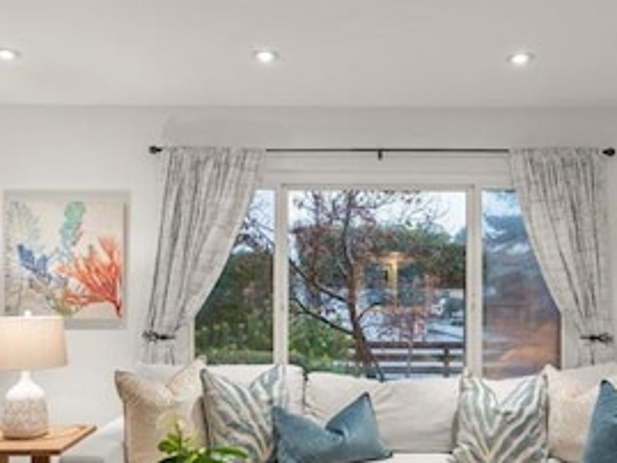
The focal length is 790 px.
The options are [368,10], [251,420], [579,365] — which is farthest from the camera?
[579,365]

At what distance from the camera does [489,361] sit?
470 centimetres

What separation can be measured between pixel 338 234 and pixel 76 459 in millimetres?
2082

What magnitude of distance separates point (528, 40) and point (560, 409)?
174 centimetres

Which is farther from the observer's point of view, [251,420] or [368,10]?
[251,420]

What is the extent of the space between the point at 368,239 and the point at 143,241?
1.32m

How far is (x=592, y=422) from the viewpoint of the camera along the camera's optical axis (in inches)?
138

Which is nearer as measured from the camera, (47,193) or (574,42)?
(574,42)

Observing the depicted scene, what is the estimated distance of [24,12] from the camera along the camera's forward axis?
3.25 metres

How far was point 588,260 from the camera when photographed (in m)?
4.58

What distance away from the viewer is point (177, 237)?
4592 mm

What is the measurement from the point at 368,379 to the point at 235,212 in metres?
1.23

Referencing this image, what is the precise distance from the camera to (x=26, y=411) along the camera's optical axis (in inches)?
152

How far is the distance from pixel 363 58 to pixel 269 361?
188 cm

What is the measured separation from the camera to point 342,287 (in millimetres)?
4711

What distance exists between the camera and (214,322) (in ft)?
15.4

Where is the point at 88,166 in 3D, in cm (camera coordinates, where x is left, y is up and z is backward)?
(128, 37, -469)

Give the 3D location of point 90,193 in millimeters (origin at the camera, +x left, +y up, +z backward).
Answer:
(1265, 211, -4670)

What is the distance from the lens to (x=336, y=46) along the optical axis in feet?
11.9

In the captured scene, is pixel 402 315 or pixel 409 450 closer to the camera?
pixel 409 450

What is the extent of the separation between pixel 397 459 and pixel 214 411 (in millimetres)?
918

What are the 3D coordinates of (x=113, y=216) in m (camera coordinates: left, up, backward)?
(1.13, 0.08, -4.63)

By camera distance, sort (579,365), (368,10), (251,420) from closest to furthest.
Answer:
(368,10) → (251,420) → (579,365)
